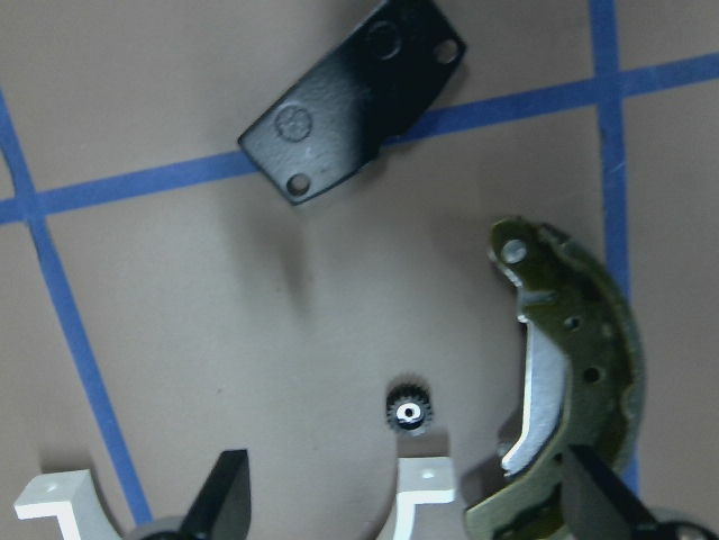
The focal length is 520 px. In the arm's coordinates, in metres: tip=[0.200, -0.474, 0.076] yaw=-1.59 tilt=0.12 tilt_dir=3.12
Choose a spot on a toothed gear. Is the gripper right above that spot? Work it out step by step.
Toothed gear: pixel (408, 402)
Going straight down, the gripper lands at: (391, 360)
Offset right in the picture ≈ 0.007 m
Offset up in the picture ≈ -0.019 m
Picture right, in the arm's axes = (cos(yaw), sin(yaw)) = (cos(-1.59), sin(-1.59)) = (-0.019, -1.000)
Picture up, in the arm's axes = (-sin(yaw), cos(yaw)) = (1.000, -0.019)
Move = offset right × picture right + offset up × picture up = 0.007 × (-0.019, -1.000) + (-0.019) × (1.000, -0.019) = (-0.019, -0.007) m
Target = tip + move = (0.200, -0.474) + (-0.019, -0.007) = (0.181, -0.481) m
Length of the move = √((-0.019)² + (-0.007)²) = 0.02025 m
Lined up (within 0.02 m)? 0.02025 ≥ 0.02, so no
